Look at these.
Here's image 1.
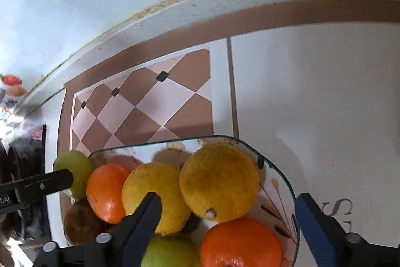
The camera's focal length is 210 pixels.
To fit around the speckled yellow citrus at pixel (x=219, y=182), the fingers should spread 2.2 inches.
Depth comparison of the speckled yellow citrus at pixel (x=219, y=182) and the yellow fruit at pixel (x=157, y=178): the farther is the yellow fruit.
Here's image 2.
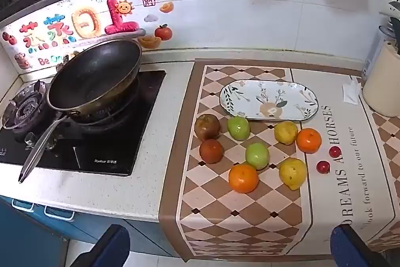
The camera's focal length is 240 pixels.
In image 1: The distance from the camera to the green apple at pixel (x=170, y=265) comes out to 5.7 inches.
